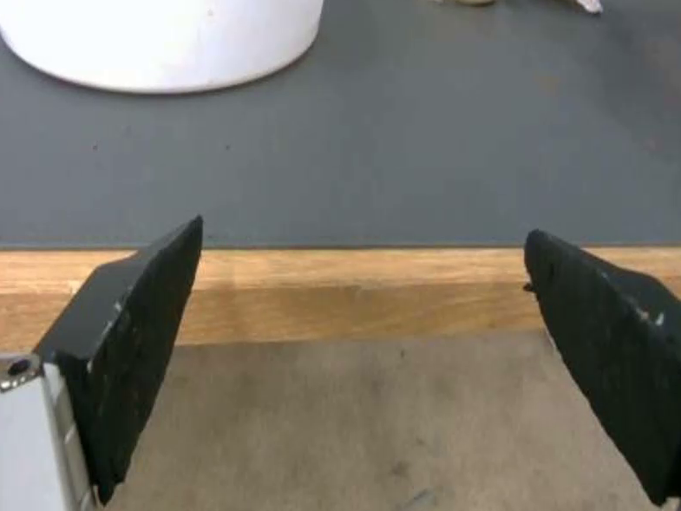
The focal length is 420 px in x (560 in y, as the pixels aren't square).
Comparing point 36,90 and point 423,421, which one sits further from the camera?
point 423,421

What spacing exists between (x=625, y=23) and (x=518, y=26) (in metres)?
0.12

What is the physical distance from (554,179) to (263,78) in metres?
0.15

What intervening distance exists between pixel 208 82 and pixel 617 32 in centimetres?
35.3

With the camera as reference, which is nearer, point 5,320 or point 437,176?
point 5,320

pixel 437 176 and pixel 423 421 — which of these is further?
pixel 423 421

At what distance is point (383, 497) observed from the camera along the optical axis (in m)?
0.89

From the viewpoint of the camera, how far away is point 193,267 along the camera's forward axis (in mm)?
117

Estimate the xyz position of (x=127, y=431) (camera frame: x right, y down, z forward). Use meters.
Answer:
(-0.043, 0.027, 0.084)

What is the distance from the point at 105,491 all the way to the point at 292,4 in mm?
193

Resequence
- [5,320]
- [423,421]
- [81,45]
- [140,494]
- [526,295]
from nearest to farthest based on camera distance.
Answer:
1. [5,320]
2. [526,295]
3. [81,45]
4. [140,494]
5. [423,421]

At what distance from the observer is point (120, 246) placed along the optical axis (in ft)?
0.47

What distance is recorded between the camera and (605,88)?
0.28 m

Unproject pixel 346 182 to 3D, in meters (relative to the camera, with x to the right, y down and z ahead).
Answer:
(0.002, -0.023, 0.180)

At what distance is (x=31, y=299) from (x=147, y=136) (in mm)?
74

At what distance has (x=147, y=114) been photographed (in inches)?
7.70

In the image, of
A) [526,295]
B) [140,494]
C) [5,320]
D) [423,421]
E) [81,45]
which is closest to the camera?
[5,320]

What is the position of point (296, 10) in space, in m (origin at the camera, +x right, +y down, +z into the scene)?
(-0.024, -0.098, 0.223)

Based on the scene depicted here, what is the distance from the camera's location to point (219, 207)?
0.525ft

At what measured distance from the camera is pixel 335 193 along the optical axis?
17.4 centimetres

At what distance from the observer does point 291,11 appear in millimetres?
220

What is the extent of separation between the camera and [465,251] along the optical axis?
0.531ft

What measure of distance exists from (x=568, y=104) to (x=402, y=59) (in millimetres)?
103
